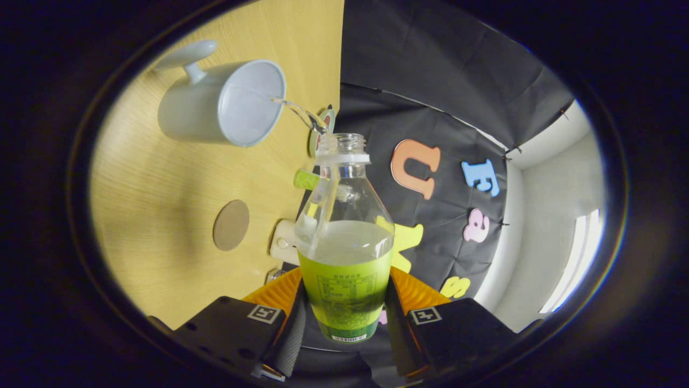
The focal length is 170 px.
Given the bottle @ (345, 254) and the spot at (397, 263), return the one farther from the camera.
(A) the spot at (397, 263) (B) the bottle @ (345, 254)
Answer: A
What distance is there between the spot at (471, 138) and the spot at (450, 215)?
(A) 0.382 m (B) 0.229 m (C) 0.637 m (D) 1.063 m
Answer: C
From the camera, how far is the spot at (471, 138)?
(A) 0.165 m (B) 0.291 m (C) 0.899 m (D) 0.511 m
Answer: C
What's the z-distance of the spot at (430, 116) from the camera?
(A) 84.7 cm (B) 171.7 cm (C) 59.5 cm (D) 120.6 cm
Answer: A
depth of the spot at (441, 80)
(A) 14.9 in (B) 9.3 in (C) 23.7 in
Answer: C
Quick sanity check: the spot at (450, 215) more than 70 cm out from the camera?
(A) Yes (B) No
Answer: A
